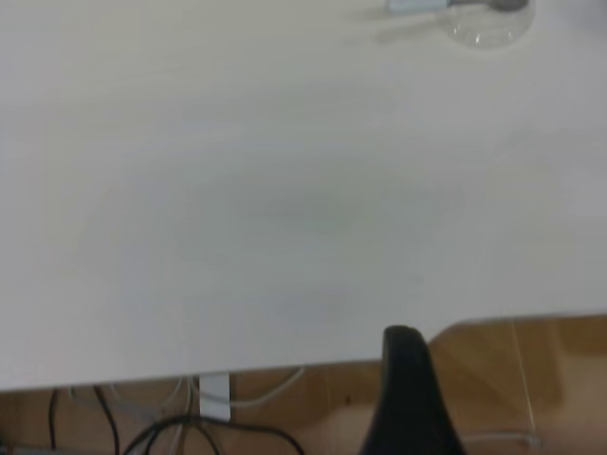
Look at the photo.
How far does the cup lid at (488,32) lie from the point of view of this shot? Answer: 538 millimetres
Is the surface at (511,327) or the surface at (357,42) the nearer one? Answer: the surface at (357,42)
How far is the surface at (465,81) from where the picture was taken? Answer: 523 millimetres
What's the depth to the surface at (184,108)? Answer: 522 millimetres
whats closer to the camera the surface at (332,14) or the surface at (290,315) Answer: the surface at (290,315)
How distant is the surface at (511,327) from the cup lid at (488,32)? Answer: 795 millimetres
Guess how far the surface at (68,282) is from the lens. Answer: 476 millimetres
